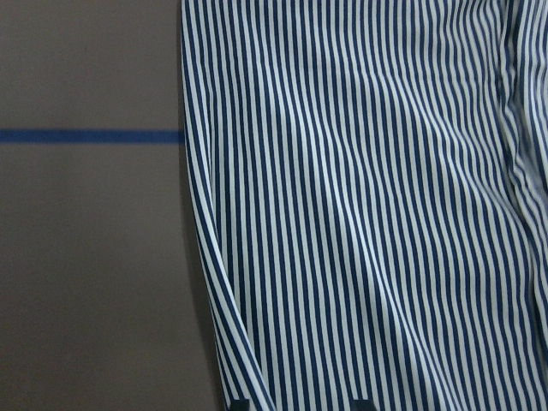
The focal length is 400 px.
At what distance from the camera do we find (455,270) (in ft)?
0.837

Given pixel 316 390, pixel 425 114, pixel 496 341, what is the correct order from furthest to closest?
pixel 425 114 > pixel 496 341 > pixel 316 390

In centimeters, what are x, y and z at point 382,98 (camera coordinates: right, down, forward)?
(7.5, -7.6, 27.7)

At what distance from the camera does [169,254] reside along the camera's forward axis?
0.233 metres

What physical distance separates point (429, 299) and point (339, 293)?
59 mm

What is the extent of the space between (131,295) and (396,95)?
0.713 ft

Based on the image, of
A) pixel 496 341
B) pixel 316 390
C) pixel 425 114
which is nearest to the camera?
pixel 316 390

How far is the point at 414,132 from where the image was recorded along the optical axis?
0.273 m

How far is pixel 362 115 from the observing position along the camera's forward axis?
0.909ft

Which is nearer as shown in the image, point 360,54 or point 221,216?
point 221,216

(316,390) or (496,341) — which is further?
(496,341)

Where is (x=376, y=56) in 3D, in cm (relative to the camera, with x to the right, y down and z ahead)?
(7.4, -10.9, 28.8)

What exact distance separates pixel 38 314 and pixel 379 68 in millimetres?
269

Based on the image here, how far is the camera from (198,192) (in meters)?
0.242

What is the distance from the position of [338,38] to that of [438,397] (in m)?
0.243

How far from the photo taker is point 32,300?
0.224 meters

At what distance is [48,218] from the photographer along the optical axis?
0.764 ft

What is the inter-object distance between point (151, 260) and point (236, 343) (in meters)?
0.068

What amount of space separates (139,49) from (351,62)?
0.473ft

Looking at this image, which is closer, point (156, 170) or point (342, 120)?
point (156, 170)

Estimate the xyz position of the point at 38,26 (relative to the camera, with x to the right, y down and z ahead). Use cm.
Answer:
(-15.2, -11.7, 25.5)

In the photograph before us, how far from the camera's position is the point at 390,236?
0.852 feet

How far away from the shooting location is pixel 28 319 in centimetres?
22.2
